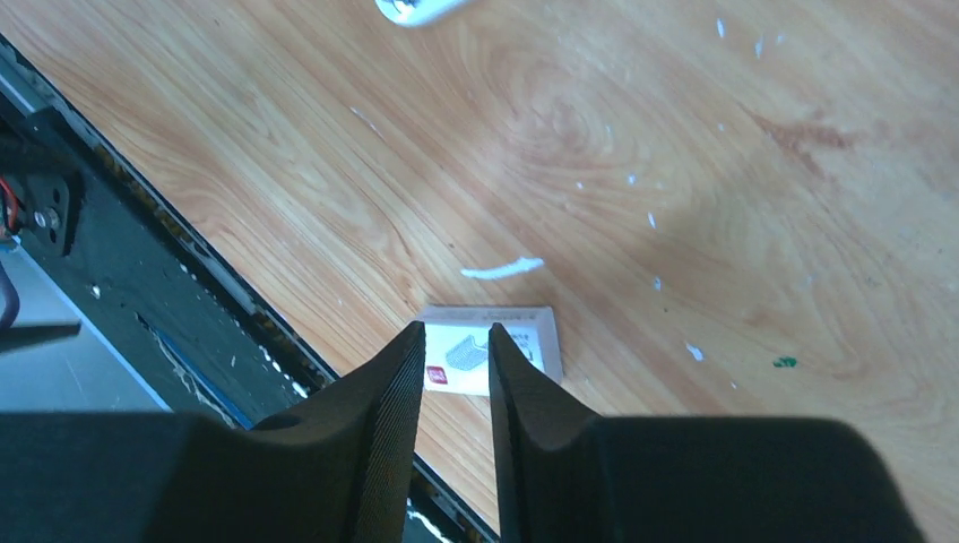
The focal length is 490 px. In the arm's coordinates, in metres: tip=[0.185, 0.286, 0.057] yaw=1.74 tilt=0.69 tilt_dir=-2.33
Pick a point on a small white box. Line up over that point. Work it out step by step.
Small white box: at (457, 325)
Going straight down, the gripper lands at: (506, 289)
Offset right in the picture ≈ -0.013 m
Offset up in the picture ≈ -0.011 m
Picture right, in the arm's axes = (cos(yaw), sin(yaw)) = (cos(1.74), sin(1.74)) = (-0.168, 0.986)
Picture up, in the arm's axes = (-sin(yaw), cos(yaw)) = (-0.986, -0.168)
Move = offset right × picture right + offset up × picture up = -0.013 × (-0.168, 0.986) + (-0.011) × (-0.986, -0.168) = (0.013, -0.011) m
Target = tip + move = (0.185, 0.286) + (0.013, -0.011) = (0.198, 0.275) m
Length of the move = √(0.013² + (-0.011)²) = 0.017 m
Lined up before the move (within 0.02 m)? 0.017 < 0.02, so yes
